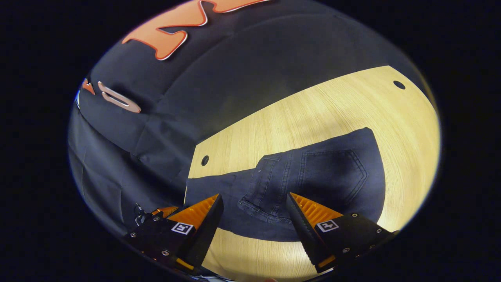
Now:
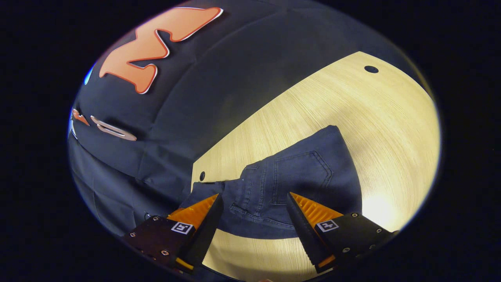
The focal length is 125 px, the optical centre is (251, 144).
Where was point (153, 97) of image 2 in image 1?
[172, 65]
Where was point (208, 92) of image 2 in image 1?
[237, 68]
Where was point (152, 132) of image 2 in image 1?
[159, 105]
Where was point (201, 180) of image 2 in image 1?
[203, 165]
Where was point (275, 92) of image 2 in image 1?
[305, 84]
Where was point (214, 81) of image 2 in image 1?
[247, 57]
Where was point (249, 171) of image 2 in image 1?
[268, 163]
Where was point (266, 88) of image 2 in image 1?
[297, 78]
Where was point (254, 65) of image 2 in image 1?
[293, 52]
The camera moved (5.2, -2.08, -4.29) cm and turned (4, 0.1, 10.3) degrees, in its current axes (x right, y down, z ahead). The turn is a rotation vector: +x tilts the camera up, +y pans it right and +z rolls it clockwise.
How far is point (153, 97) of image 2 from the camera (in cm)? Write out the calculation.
In image 1: (172, 65)
Lens distortion: too large to triangulate
Estimated depth ~ 27.7 cm
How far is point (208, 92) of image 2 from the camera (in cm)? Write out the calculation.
In image 1: (237, 68)
Lens distortion: too large to triangulate
Estimated depth ~ 33.6 cm
